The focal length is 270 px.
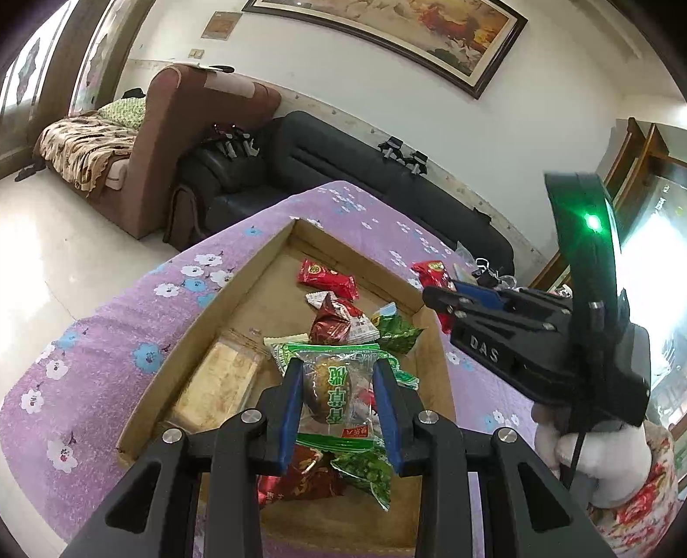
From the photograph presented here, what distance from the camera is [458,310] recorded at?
0.151 metres

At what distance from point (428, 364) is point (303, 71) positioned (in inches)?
77.99

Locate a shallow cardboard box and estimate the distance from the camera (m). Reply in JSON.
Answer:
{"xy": [238, 287], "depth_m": 0.201}

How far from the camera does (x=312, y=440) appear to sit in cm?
10.0

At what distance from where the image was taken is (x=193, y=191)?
1094 millimetres

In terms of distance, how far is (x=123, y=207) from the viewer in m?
1.000

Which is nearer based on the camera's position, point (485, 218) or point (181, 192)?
point (181, 192)

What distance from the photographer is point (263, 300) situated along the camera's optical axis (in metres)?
0.232

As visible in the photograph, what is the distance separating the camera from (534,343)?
0.101m

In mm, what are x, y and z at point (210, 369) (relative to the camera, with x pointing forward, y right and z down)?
(146, -84, 56)

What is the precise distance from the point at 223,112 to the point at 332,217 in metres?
1.116

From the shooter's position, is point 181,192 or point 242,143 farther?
point 242,143

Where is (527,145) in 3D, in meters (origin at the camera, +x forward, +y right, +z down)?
(1.386, 1.292, -0.968)

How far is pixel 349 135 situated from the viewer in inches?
60.95

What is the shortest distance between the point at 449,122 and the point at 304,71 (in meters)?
1.040

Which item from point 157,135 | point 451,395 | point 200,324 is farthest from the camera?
point 157,135

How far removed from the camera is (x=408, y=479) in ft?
0.526

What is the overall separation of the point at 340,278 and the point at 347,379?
19.4 cm
